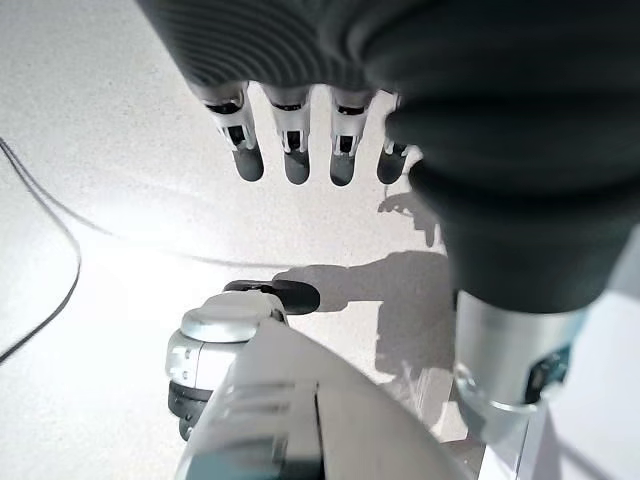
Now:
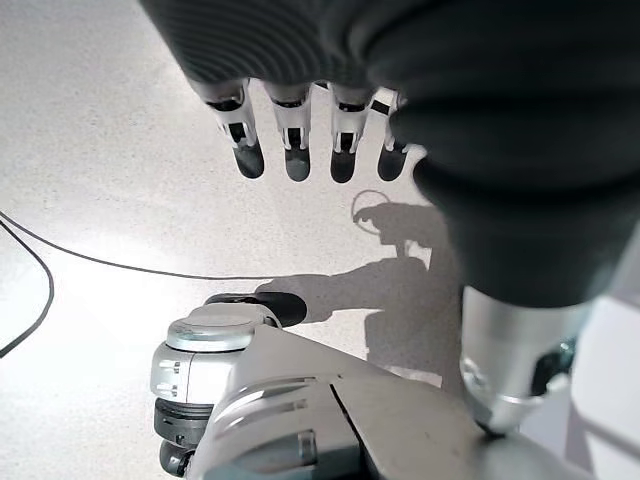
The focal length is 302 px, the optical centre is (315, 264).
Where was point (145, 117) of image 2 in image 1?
[173, 107]
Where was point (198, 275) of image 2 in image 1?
[219, 260]
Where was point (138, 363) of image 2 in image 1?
[162, 340]
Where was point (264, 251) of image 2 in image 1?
[282, 241]
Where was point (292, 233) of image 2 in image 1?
[310, 224]
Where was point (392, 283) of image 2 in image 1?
[408, 277]
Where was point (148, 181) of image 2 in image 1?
[174, 170]
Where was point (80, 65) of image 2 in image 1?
[114, 56]
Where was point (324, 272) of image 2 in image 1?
[340, 263]
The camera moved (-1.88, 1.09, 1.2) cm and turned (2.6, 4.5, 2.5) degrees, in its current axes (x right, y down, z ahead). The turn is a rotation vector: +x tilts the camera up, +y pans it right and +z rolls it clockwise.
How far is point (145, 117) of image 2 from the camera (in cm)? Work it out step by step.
In image 1: (173, 107)
Lens distortion: small
With the camera's turn undone = (173, 107) rotated by (-2.6, -4.5, -2.5) degrees = (140, 125)
Parallax in y = 125 - 117 = 8 px, too small to triangulate
Depth ≈ 61.1 cm
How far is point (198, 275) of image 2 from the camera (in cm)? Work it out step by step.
In image 1: (219, 260)
Lens distortion: small
With the camera's turn undone = (219, 260) rotated by (-2.6, -4.5, -2.5) degrees = (192, 279)
Parallax in x = 192 - 198 = -6 px, too small to triangulate
Depth ≈ 61.1 cm
